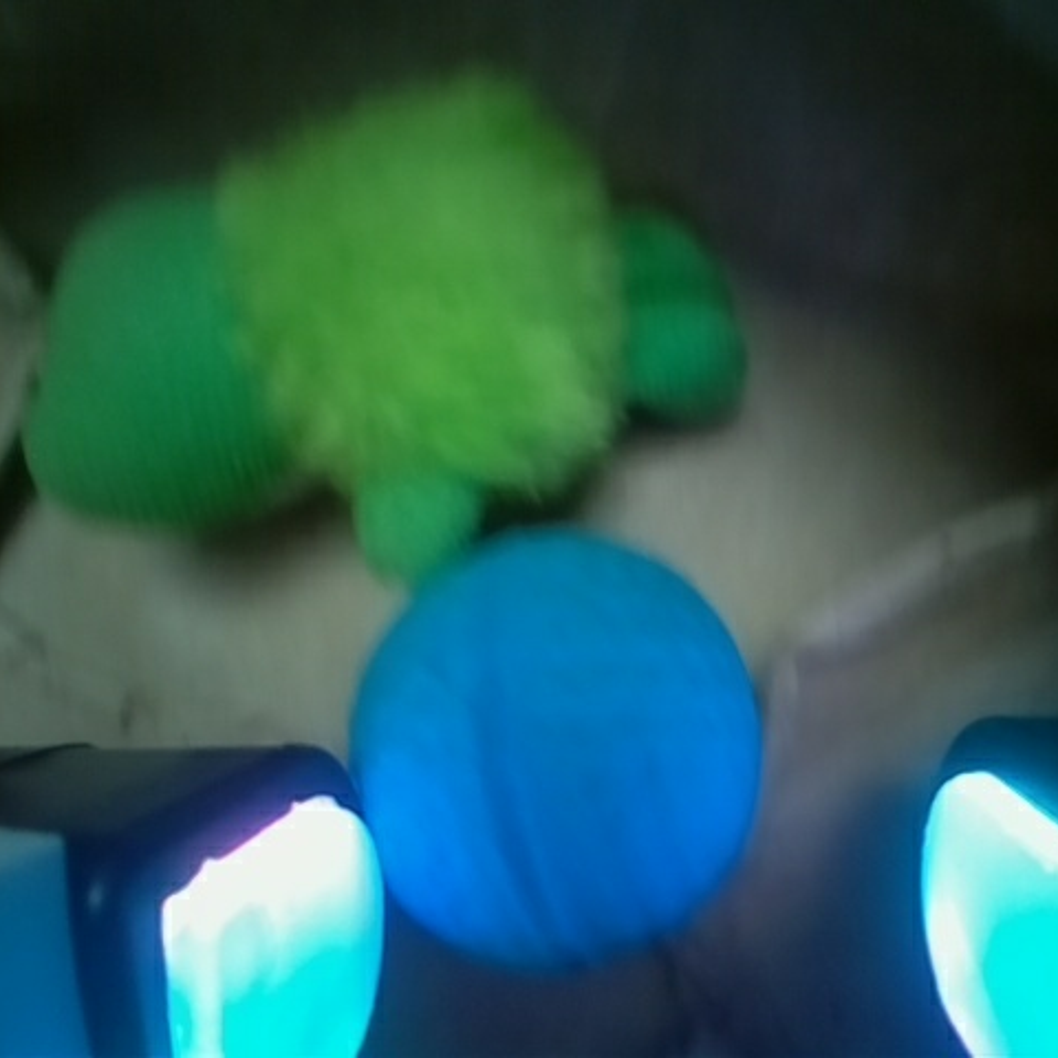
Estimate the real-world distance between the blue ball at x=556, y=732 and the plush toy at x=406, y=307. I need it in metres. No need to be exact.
0.04 m
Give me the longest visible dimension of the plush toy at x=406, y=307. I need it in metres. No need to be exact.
0.07 m
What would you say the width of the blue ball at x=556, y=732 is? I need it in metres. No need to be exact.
0.03 m
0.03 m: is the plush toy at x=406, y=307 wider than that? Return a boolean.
true
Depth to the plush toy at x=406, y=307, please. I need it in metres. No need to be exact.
0.06 m
